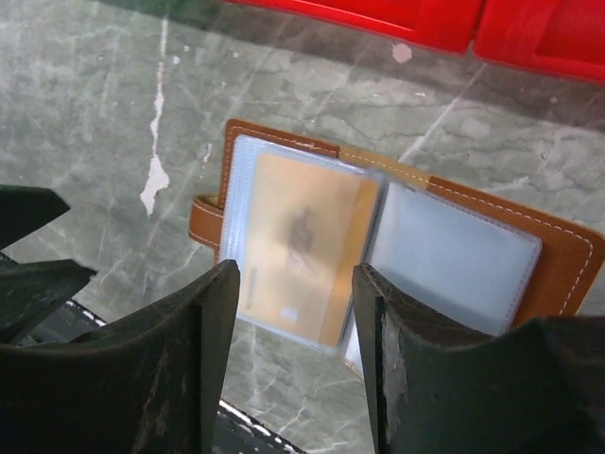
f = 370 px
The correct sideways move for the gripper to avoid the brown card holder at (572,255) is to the left.
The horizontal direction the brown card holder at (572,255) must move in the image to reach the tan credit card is left.
